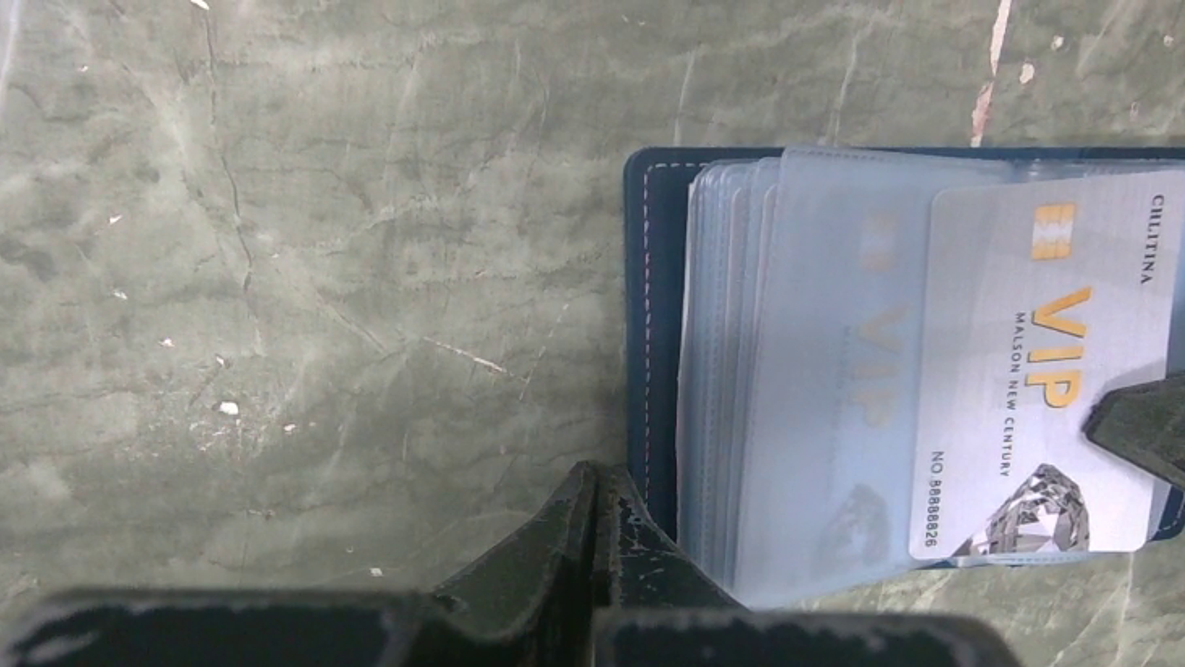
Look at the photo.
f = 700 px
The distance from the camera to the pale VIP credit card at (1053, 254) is 14.1 centimeters.
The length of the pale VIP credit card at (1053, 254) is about 8.3 centimeters.
